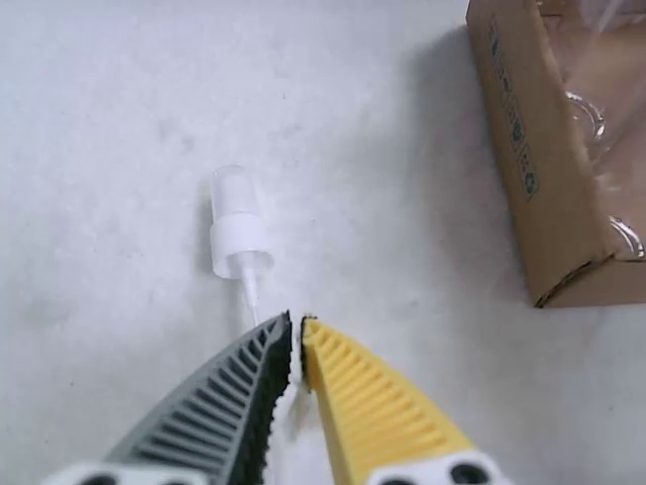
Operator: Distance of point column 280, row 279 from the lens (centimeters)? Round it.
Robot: 18
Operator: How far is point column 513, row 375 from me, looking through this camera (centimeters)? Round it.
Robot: 16
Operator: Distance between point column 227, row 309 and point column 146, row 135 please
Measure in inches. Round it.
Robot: 4
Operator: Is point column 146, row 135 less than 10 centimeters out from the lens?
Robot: No.
